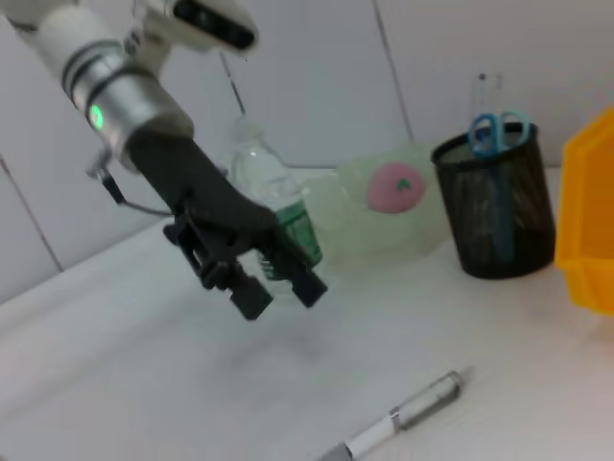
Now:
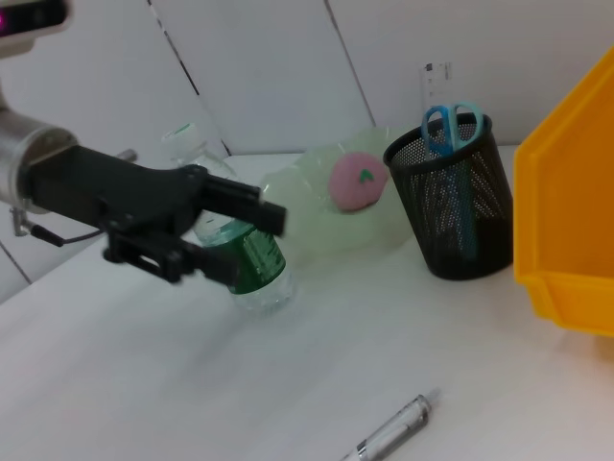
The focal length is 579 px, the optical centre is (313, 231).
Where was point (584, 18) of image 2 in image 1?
out of view
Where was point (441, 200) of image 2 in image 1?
[483, 200]
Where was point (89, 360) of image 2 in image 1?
[124, 334]
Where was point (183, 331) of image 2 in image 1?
[218, 313]
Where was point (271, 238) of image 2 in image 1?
[312, 231]
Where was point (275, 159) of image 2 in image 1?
[311, 173]
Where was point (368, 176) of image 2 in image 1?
[406, 184]
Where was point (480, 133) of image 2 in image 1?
[526, 138]
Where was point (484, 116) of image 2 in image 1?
[531, 124]
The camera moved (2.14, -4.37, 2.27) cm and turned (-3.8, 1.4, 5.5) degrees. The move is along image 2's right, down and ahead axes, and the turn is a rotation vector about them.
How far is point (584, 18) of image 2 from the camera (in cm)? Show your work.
Same point in image 1: out of view, so can't triangulate
Estimated depth ≈ 48.9 cm
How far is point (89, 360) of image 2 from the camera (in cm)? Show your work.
Same point in image 1: (124, 334)
Lens distortion: small
Without the rotation = (124, 334) rotated by (3.8, -1.4, -5.5) degrees = (119, 314)
Disparity in y = 314 - 360 = -46 px
Pixels from centre = 314 - 231 = 83 px
Depth = (focal length * move down - pixels from centre * move ahead) / disparity = (579 * (-4.37) - 83 * 2.27) / (-46) = (-2530.23 - 188.41) / (-46) = -2718.64 / (-46) = 59.1 cm
